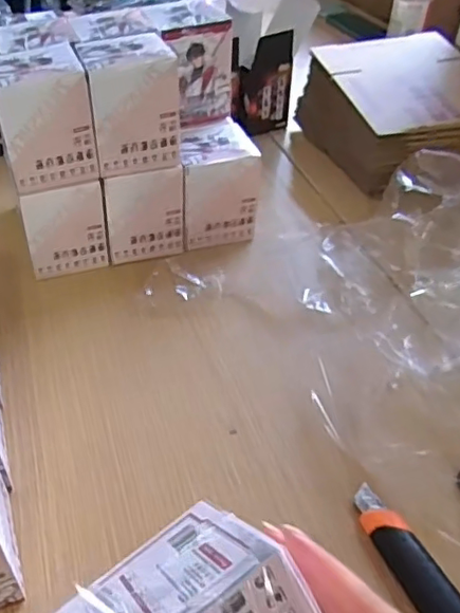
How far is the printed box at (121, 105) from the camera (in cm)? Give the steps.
Edge pixels: (123, 36), (145, 171)
True size ≈ 13.9 cm
Size in the image = √((145 - 123)² + (171 - 36)²) = 137 px
Focal length ≈ 600 px
Depth = focal length · true size / size in the image = 600 · 13.9 / 137 = 60.9 cm
